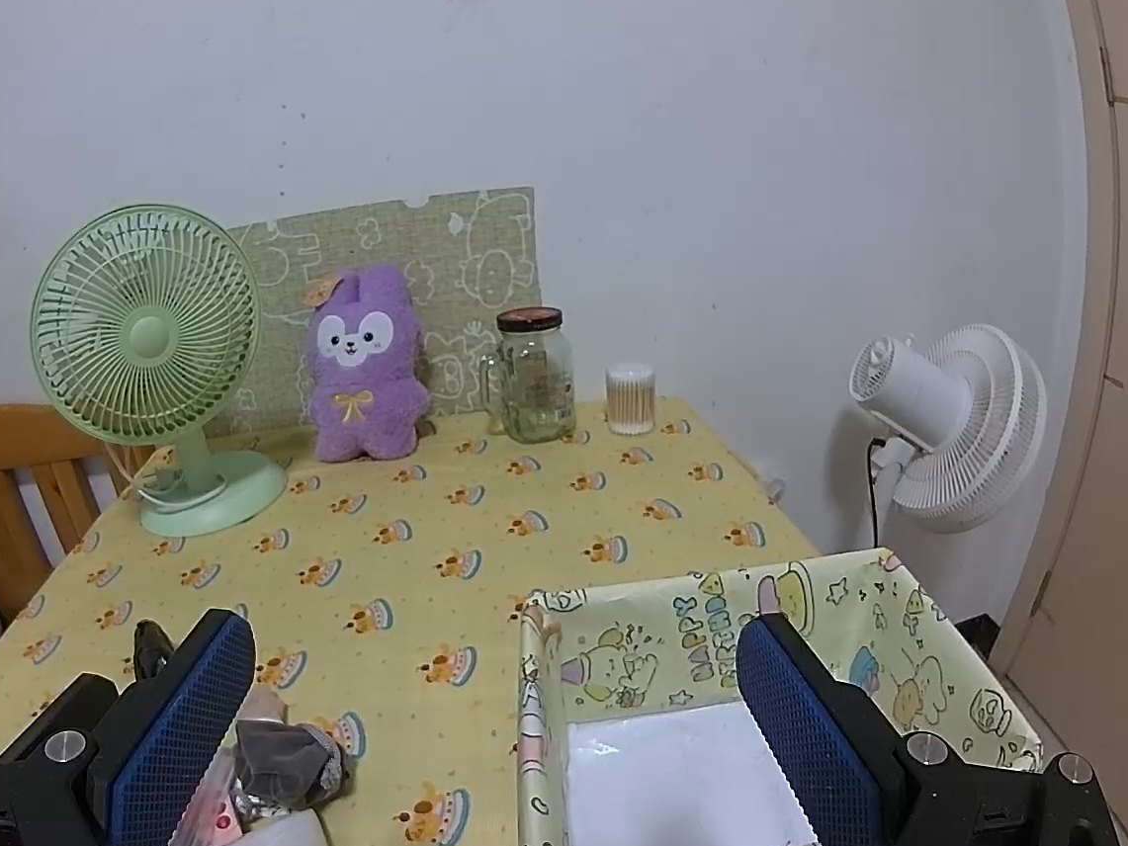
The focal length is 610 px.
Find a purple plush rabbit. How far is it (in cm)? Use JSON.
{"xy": [369, 396], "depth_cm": 65.7}
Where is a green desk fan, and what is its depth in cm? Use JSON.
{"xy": [143, 311], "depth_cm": 43.6}
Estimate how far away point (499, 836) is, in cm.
25.4
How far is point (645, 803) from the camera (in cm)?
25.1
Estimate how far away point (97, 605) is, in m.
0.45
